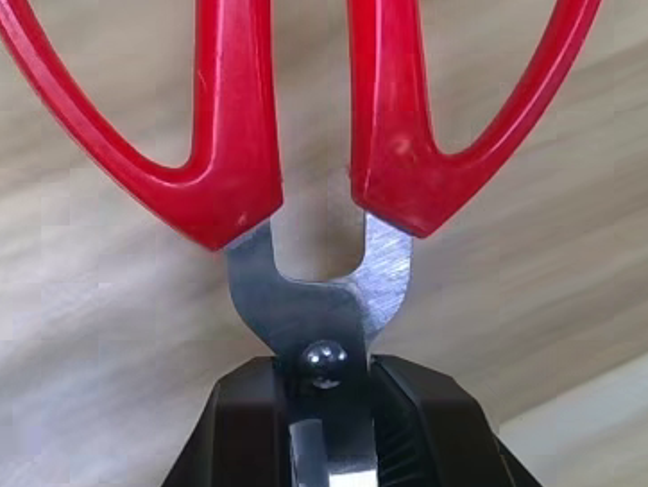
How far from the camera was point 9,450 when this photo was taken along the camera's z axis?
12.3cm

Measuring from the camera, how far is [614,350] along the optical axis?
5.61 inches

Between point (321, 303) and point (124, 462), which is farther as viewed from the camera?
point (124, 462)

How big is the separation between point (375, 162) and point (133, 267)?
0.062 meters

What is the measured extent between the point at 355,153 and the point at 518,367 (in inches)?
2.75

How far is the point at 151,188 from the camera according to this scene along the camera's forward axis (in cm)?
8.5

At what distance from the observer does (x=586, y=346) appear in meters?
0.141

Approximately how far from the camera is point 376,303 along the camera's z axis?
9.6cm

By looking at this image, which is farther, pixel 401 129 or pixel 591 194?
pixel 591 194

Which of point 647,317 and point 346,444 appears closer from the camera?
point 346,444

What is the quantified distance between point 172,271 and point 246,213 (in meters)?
0.050

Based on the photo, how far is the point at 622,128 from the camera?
148mm

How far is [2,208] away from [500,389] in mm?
102

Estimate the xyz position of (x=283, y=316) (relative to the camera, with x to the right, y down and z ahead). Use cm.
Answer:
(-0.6, 1.0, 9.4)

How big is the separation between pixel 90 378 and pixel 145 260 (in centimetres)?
2.5

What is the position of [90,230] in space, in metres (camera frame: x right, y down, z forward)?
(-0.044, -0.003, 0.131)

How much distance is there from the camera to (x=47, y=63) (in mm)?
80

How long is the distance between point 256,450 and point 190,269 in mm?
67

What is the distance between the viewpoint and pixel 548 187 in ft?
0.470

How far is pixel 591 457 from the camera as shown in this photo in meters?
0.140

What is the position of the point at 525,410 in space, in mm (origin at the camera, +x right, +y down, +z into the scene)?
(39, 33, 139)
